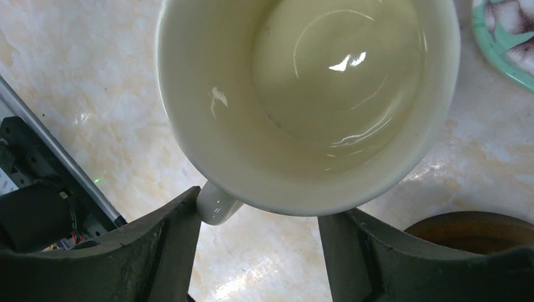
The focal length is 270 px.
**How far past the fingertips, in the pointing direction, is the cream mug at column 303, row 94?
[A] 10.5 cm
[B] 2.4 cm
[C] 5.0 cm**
C

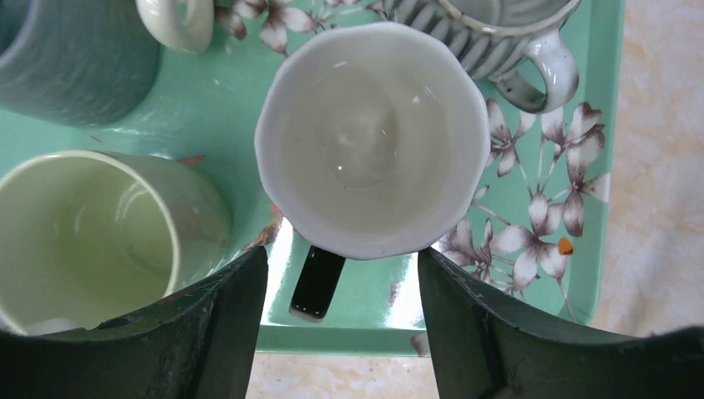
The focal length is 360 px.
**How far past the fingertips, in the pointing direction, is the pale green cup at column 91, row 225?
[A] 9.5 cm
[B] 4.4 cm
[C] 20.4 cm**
B

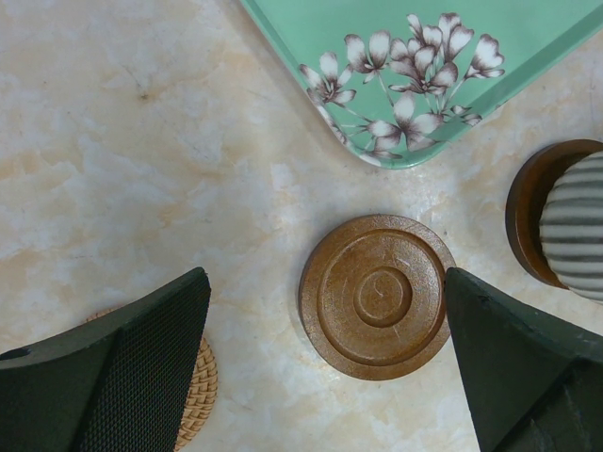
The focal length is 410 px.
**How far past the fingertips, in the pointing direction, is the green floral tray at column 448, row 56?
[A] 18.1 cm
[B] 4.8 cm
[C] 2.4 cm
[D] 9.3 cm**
A

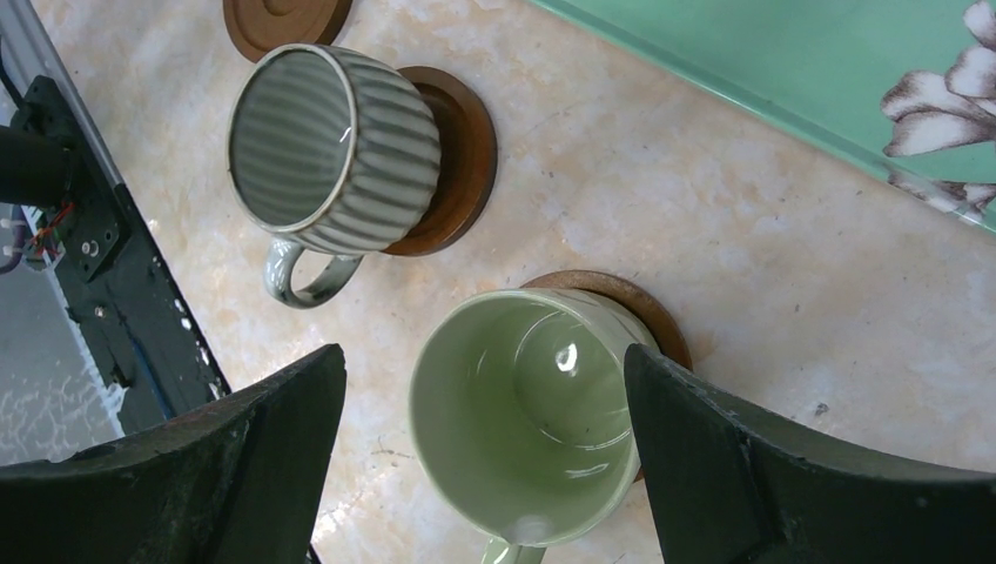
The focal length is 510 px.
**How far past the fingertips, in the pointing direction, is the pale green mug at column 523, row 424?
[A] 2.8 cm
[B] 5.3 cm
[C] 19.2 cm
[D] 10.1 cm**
A

